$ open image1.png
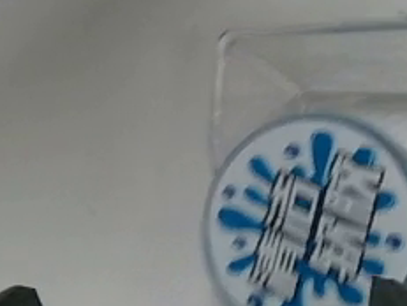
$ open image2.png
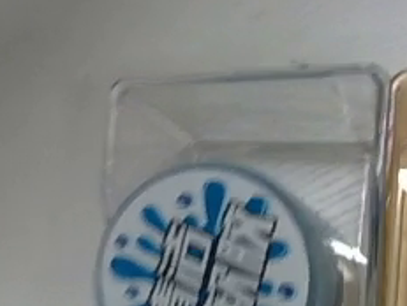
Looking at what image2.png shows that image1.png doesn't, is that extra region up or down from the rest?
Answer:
up
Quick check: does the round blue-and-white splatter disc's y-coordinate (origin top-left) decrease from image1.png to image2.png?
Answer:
no
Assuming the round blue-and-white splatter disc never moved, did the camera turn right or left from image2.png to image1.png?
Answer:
left
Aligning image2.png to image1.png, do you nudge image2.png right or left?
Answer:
right
